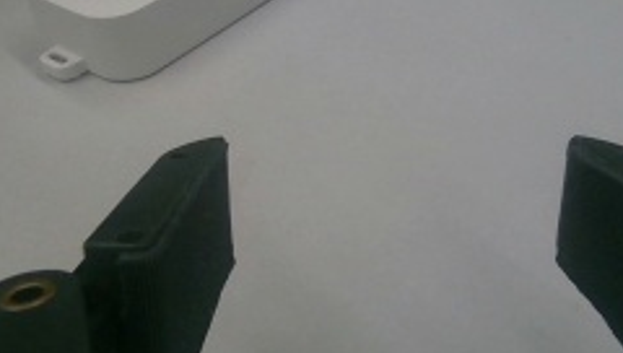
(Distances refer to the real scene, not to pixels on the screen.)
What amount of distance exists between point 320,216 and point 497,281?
0.193 feet

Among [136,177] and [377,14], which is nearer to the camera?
[136,177]

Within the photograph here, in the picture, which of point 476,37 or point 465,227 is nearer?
point 465,227

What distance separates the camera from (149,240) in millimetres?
70

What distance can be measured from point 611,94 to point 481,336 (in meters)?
0.131

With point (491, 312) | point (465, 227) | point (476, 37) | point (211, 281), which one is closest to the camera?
point (211, 281)

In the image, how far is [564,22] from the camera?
26.7 cm

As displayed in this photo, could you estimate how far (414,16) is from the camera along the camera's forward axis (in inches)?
10.79

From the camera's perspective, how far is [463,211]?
187 millimetres

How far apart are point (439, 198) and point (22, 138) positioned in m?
0.157

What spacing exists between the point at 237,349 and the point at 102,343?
9.1cm

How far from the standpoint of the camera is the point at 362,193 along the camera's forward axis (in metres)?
0.194

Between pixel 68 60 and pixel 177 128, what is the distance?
0.062 meters

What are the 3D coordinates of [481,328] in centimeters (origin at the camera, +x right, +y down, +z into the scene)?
(4.8, 4.2, 15.8)

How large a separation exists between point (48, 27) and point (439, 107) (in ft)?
0.557

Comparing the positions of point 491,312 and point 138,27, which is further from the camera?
point 138,27

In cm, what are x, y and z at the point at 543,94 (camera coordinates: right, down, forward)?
(9.7, -3.4, 22.8)

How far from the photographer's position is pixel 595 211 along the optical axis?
0.290ft

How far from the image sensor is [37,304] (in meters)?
0.065

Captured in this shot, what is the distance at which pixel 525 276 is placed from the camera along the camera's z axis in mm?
169

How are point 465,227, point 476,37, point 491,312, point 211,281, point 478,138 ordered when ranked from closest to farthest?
point 211,281, point 491,312, point 465,227, point 478,138, point 476,37

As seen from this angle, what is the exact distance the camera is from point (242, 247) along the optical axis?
0.180m

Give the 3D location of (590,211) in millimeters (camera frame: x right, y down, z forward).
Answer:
(45, 6, 90)
